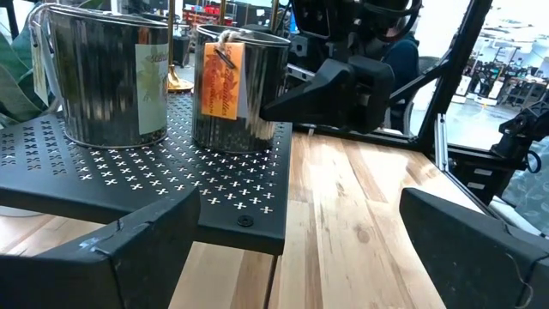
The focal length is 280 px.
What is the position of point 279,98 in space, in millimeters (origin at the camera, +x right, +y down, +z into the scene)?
(2, -48, 228)

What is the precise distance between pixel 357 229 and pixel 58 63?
1.205 ft

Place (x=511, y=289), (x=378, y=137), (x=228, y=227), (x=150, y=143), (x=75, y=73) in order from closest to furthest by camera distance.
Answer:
(x=511, y=289) < (x=228, y=227) < (x=75, y=73) < (x=150, y=143) < (x=378, y=137)

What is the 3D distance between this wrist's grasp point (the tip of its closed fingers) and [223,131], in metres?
0.13

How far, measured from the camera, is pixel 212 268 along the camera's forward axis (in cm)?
28.4

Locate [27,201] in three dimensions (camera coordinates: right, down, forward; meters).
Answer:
(-0.144, 0.025, 0.159)

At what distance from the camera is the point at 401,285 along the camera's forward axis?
30.1 cm

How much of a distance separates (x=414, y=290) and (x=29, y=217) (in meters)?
0.43

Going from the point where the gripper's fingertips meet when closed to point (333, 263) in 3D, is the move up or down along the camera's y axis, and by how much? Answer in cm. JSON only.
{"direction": "down", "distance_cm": 10.2}

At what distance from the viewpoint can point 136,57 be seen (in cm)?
21.0

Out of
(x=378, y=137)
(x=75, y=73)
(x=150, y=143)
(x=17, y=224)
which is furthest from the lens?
(x=378, y=137)

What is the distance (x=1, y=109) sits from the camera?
327mm

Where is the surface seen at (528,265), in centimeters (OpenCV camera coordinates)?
(5.3, 2.3, 5.8)

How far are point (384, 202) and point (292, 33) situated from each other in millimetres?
312

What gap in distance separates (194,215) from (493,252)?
0.09m

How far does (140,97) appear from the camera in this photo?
0.22 m

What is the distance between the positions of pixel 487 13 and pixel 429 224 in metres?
0.91

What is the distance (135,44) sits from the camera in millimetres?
207

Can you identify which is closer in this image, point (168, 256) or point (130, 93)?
point (168, 256)

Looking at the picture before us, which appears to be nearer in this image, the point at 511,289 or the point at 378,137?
the point at 511,289

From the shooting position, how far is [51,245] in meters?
0.28

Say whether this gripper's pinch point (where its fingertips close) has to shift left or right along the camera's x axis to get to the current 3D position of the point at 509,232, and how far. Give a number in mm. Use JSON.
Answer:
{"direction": "right", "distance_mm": 48}

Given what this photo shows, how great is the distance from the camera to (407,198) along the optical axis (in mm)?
103

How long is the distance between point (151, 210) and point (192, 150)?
152 mm

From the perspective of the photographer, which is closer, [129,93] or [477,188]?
[129,93]

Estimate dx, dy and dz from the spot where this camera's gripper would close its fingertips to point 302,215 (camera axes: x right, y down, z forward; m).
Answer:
(0.026, 0.063, 0.285)

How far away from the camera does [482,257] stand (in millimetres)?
70
